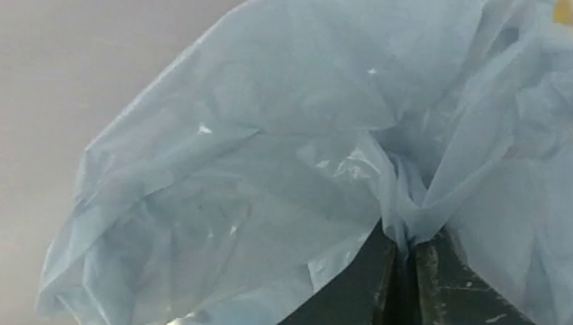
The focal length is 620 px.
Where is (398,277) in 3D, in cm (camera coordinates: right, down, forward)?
(2.2, 2.2, 11.9)

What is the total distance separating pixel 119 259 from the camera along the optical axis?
0.495 ft

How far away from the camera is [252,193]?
14.5 cm

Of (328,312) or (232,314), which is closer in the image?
(328,312)

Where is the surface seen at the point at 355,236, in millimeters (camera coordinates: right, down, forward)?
(16, 17, 141)

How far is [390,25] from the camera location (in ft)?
0.428

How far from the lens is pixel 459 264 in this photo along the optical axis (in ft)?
0.352

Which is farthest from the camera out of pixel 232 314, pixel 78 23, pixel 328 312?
pixel 78 23

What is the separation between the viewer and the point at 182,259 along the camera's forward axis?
0.493ft

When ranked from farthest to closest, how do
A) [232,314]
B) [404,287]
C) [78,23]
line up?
[78,23], [232,314], [404,287]

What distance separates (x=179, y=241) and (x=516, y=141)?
0.260ft

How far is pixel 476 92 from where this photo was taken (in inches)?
5.05

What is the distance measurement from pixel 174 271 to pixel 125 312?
1.5 centimetres

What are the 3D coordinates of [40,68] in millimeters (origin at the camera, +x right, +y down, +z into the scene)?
(-80, -32, 224)

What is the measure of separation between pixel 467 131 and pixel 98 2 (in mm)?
136

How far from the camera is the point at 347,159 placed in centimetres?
13.8

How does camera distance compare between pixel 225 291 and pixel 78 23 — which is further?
pixel 78 23

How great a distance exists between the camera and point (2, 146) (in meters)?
0.247

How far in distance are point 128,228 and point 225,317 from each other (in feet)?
0.098

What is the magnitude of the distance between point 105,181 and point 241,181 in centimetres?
2.9

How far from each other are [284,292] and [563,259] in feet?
0.210

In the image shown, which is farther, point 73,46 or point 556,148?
point 73,46

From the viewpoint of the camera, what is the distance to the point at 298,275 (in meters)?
0.147
